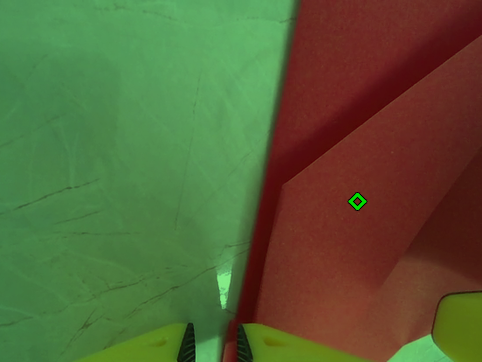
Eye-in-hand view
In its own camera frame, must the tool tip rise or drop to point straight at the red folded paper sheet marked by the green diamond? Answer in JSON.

{"answer": "up"}

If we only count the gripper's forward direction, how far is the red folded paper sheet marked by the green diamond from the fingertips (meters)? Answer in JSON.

{"answer_m": 0.027}

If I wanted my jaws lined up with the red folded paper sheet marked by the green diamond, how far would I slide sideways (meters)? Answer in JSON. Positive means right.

{"right_m": 0.044}

